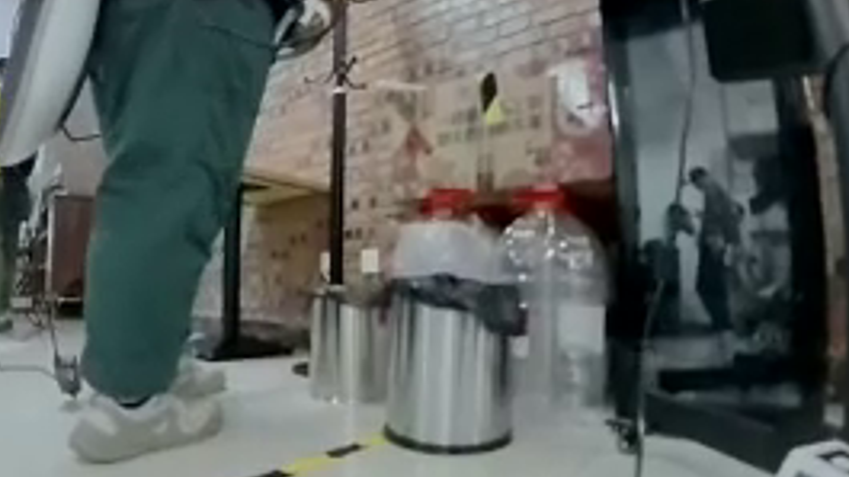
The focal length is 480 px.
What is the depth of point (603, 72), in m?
0.890
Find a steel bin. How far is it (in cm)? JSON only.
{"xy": [450, 366], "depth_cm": 76.0}
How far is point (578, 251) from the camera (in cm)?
90.4
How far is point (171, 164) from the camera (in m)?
0.716
